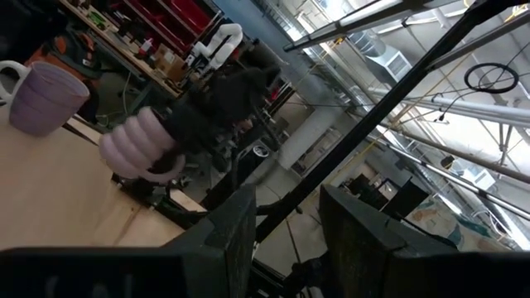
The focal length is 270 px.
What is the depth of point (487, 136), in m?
3.322
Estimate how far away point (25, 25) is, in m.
2.278
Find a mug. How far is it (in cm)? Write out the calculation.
Pixel: (48, 96)
Edges: (43, 136), (45, 62)
Apparent span = √((45 − 43)² + (136 − 62)²) = 74 px
Physical span ≈ 11.9 cm
Distance from the camera = focal length × physical span / apparent span = 270 × 11.9 / 74 = 43.4 cm
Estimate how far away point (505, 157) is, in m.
3.267
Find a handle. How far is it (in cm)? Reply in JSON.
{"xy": [22, 70], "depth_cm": 39.7}
